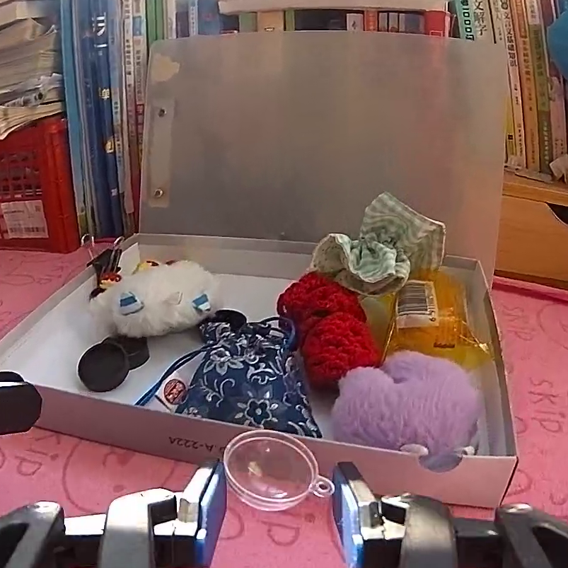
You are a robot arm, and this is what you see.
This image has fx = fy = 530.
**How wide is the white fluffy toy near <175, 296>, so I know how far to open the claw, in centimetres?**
Approximately 4.7 cm.

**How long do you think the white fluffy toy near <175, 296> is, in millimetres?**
I'd guess 80 mm.

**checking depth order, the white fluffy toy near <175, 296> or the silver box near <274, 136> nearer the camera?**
The white fluffy toy is nearer the lens.

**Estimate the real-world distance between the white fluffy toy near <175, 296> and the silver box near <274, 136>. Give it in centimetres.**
I'd say 18.7 cm.

